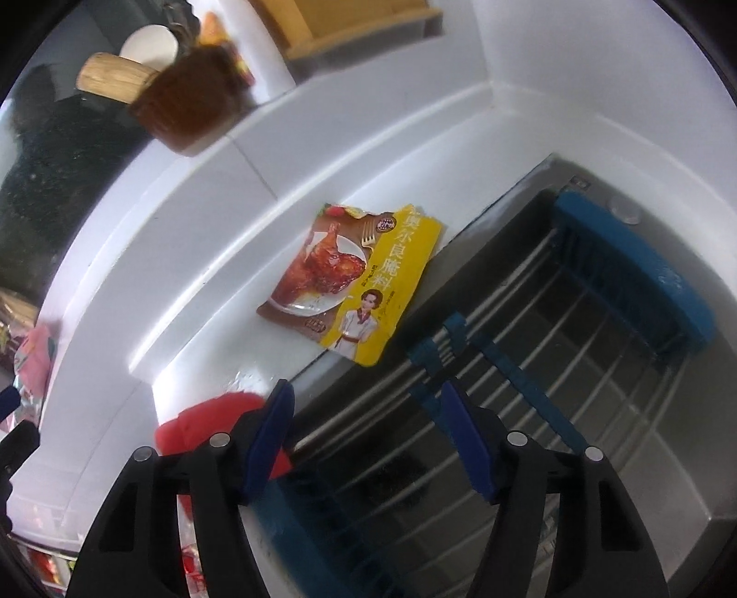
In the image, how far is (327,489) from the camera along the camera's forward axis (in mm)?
229

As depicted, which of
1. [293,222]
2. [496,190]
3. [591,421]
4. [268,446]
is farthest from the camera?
[293,222]

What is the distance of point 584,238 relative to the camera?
18.3 centimetres

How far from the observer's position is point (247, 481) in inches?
2.43

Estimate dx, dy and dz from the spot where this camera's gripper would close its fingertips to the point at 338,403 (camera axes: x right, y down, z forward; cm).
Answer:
(-2.2, 3.2, 7.2)

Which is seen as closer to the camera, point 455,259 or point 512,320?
point 455,259

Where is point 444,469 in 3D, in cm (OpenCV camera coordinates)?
(6.7, 13.6, 21.0)

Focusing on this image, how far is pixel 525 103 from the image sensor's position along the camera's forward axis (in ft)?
0.76

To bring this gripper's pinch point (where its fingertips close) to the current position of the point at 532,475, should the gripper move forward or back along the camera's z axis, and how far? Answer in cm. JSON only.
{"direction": "back", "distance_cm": 7.1}

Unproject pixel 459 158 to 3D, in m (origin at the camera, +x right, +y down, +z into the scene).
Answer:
(0.103, -0.172, 0.275)

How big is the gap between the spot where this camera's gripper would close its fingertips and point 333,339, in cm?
8.6

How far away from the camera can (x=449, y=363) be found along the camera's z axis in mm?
249

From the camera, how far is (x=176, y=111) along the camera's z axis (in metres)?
0.16

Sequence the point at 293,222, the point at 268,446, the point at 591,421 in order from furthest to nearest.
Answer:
the point at 293,222 > the point at 591,421 > the point at 268,446

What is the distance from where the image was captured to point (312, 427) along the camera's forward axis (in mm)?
199

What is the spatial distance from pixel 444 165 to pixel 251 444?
1.013 feet

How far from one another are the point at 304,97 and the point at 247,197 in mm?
111

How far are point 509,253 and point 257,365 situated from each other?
0.24 m

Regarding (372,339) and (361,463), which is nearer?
(372,339)

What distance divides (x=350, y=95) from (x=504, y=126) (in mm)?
204

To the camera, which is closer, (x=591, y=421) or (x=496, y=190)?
(x=591, y=421)

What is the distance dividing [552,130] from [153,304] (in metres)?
0.48

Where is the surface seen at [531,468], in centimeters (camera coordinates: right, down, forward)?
(4.6, 4.4, 6.0)

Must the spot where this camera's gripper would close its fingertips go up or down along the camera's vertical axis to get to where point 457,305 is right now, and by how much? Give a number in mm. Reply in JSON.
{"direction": "up", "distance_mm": 41}

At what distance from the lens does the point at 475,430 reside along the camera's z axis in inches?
3.16

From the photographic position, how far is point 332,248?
0.26 metres

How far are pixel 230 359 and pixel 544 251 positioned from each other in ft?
1.02
